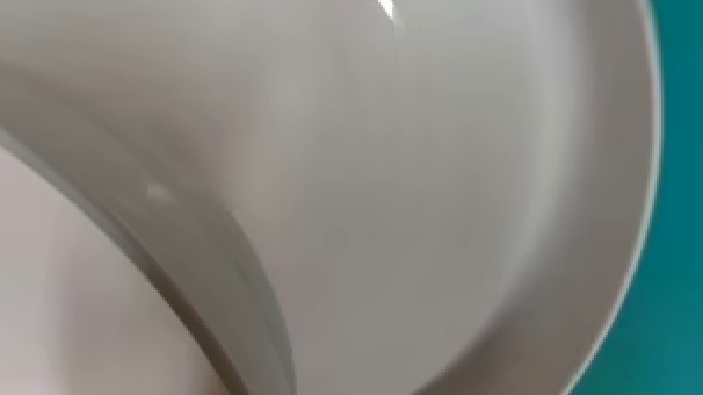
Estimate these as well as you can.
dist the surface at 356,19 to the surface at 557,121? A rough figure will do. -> around 5 cm
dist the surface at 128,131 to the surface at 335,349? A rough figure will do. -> around 7 cm
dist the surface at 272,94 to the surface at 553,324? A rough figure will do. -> around 8 cm
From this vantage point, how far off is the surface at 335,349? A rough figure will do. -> around 17 cm
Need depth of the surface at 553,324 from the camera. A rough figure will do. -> around 17 cm
